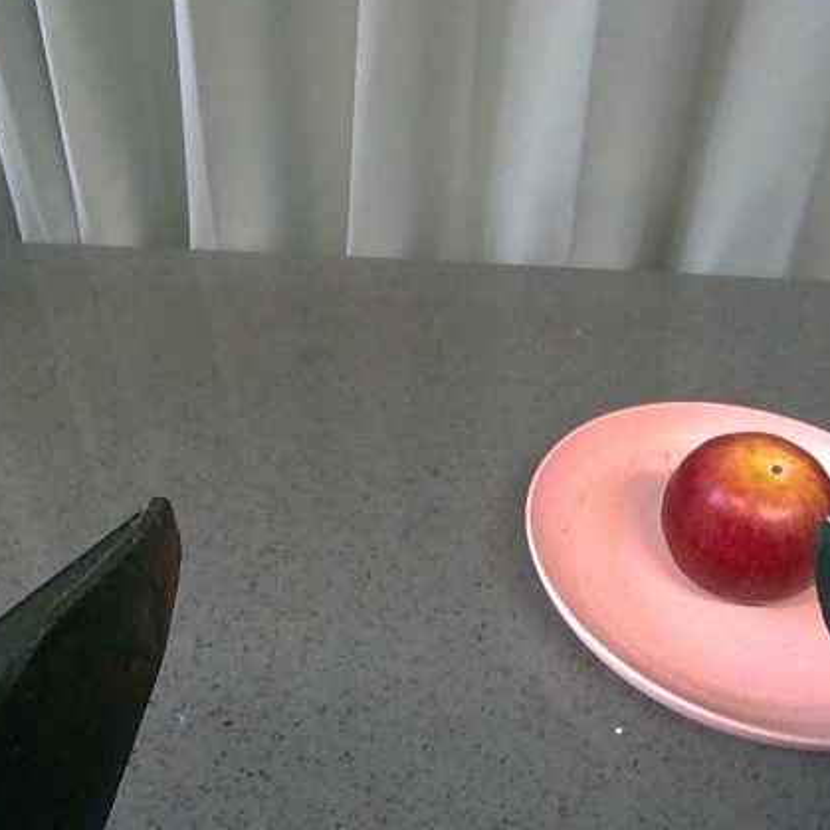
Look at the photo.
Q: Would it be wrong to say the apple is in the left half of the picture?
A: yes
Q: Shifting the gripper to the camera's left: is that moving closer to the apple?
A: no
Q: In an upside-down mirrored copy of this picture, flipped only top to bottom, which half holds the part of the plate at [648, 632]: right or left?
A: right
